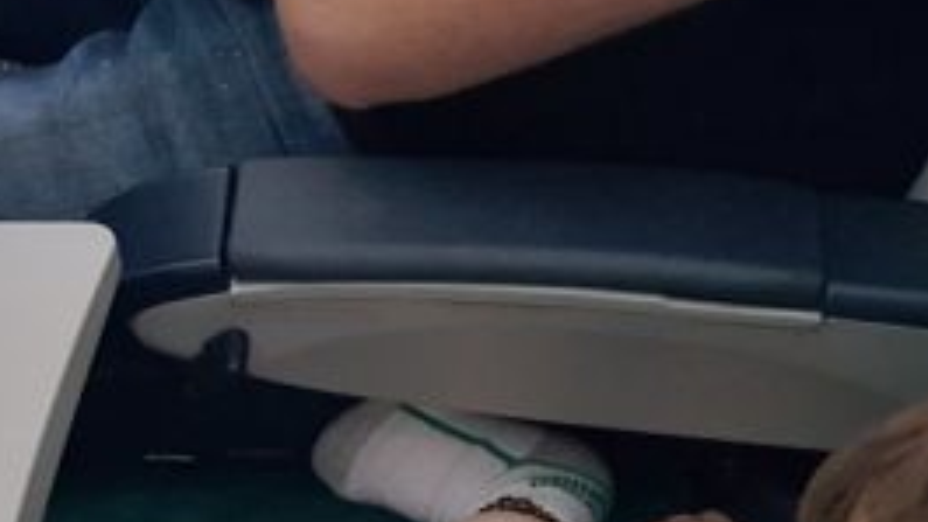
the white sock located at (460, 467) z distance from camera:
98.0 cm
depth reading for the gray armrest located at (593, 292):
90.8 cm
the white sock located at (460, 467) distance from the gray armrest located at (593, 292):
9.1 cm
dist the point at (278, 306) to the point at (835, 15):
17.3 cm
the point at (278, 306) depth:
92.1 cm
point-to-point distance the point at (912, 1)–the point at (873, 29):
1.5 cm
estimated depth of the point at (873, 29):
90.4 cm
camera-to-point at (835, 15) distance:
90.2 cm
